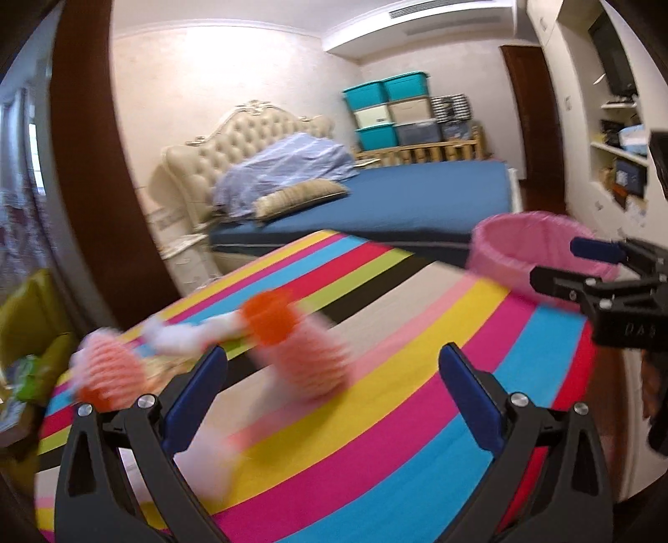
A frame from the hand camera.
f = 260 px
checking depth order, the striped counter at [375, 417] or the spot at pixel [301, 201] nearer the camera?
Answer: The striped counter at [375, 417].
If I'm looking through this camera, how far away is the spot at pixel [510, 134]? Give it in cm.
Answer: About 258.1 centimetres.
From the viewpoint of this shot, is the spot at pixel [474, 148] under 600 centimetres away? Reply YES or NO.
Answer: YES.
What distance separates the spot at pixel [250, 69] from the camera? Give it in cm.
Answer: About 198.0 centimetres.
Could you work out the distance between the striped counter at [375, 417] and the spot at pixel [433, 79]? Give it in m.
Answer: About 4.249 metres.
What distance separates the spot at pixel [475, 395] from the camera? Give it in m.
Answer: About 0.075 metres.
